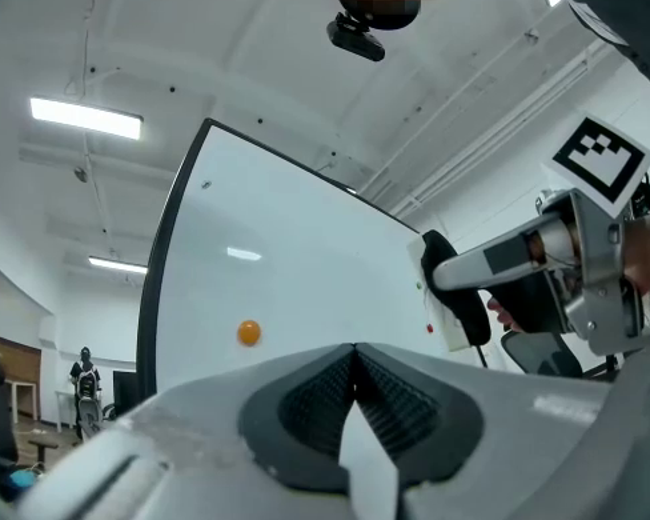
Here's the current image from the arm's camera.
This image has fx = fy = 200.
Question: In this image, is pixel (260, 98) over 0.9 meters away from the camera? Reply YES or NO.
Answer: YES

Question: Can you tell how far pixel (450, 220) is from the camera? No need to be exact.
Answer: 2.4 meters.

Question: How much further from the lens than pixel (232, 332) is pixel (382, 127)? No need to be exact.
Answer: That's about 2.1 meters.

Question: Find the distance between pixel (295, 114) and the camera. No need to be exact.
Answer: That's 2.0 meters.

